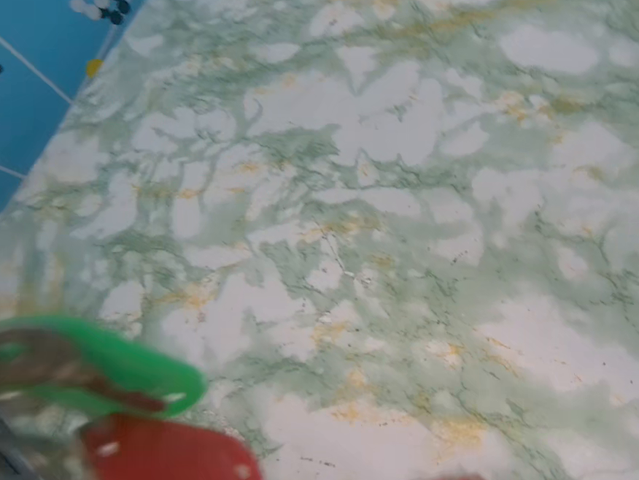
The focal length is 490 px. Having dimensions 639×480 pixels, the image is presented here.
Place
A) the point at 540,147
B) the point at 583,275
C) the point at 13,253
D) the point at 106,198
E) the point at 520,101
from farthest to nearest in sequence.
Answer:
the point at 13,253
the point at 106,198
the point at 520,101
the point at 540,147
the point at 583,275

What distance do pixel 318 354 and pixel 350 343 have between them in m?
0.027

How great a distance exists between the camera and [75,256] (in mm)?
574

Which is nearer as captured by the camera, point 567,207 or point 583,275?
point 583,275

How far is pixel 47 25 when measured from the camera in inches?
28.65

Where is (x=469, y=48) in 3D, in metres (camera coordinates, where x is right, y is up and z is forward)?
(0.130, 0.155, 0.404)

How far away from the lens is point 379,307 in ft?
1.181

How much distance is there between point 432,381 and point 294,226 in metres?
0.179

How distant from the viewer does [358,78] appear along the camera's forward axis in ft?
1.506

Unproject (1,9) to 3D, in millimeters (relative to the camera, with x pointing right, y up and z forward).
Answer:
(-356, 254, 695)

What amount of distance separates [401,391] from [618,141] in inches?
8.70

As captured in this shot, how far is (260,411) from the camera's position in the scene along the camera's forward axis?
1.261 ft

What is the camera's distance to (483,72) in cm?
38.6

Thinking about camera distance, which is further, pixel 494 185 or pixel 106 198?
pixel 106 198

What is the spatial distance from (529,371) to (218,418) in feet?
0.782

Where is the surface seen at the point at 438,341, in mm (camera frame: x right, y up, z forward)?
(83, -65, 325)

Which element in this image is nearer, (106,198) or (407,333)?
(407,333)

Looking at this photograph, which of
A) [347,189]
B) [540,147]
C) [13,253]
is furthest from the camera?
[13,253]

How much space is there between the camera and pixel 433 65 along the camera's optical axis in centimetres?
41.7

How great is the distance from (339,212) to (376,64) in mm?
141

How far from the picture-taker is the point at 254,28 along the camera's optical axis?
57.2 centimetres

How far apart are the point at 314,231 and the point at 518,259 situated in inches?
6.80

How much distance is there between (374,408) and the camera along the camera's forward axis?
1.096 ft
